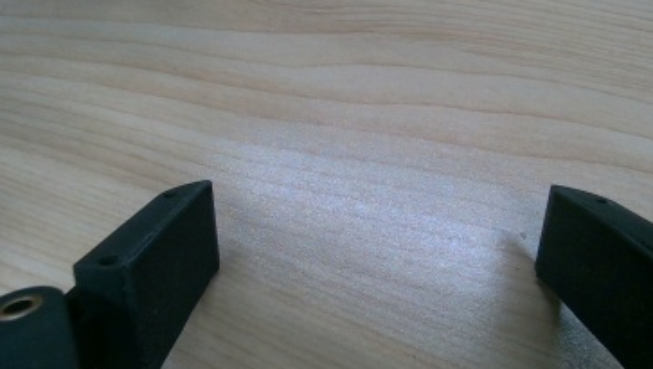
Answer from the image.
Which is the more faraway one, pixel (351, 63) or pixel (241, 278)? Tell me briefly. Comparing pixel (241, 278) and pixel (351, 63), the more distant object is pixel (351, 63).
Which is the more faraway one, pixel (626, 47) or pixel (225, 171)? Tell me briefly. Comparing pixel (225, 171) and pixel (626, 47), the more distant object is pixel (626, 47).
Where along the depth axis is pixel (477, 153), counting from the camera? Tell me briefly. Measured from the camera, pixel (477, 153) is 0.158 m away.
